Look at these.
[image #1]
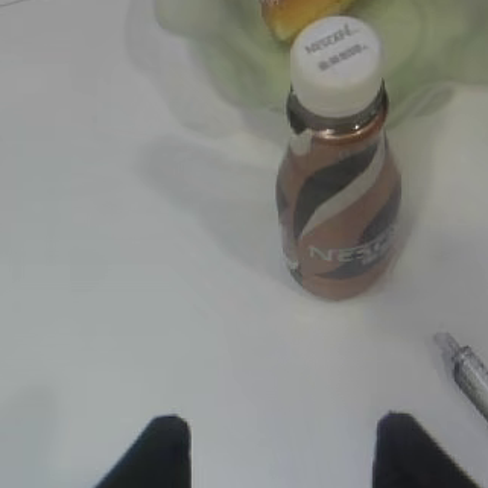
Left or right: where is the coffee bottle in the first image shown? Right.
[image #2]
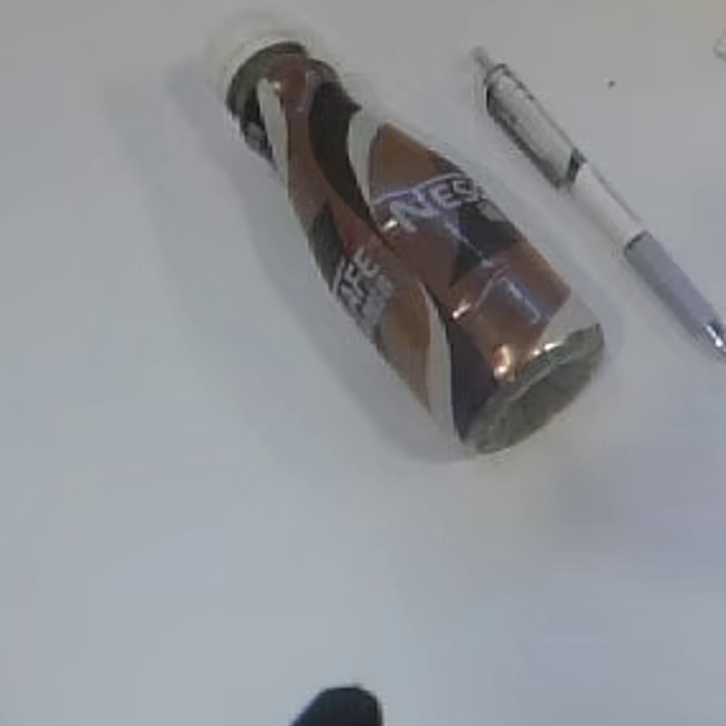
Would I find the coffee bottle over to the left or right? Right.
